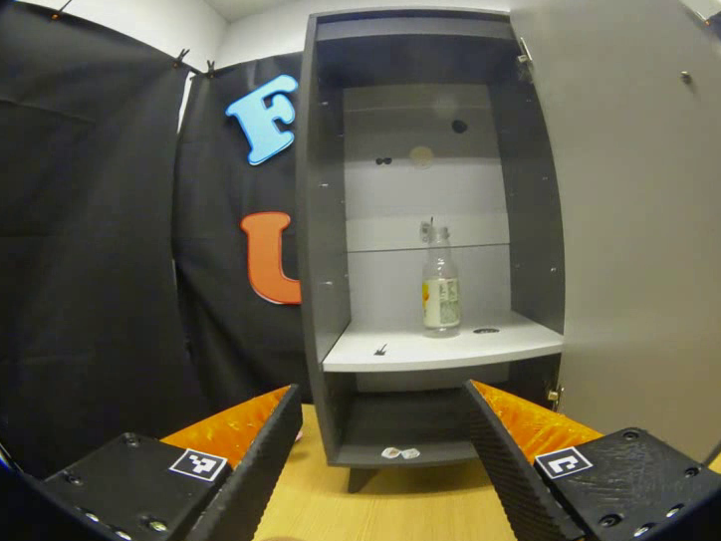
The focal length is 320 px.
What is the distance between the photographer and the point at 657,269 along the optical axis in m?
0.196

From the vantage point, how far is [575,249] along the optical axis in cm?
35.8

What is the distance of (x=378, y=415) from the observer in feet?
1.900

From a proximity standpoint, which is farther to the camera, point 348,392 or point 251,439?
point 348,392

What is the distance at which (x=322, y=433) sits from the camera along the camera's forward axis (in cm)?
42.2

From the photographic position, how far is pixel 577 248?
1.158 feet

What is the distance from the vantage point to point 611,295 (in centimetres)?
27.6

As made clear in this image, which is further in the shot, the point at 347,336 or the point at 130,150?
the point at 130,150

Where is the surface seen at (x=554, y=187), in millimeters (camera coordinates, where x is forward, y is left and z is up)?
(399, -290, 138)

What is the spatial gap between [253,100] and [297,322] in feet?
2.869

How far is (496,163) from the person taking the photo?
2.057 ft

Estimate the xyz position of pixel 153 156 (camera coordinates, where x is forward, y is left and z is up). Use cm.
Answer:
(82.4, 69.1, 40.1)

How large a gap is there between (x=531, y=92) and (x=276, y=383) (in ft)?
3.495

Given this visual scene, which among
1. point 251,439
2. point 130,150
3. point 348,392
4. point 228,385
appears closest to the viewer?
point 251,439

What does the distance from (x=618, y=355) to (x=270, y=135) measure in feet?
3.557

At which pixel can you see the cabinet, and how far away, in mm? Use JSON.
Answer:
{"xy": [321, 215], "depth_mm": 466}

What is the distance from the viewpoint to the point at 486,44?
1.328 ft

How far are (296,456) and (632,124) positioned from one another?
2.933 feet
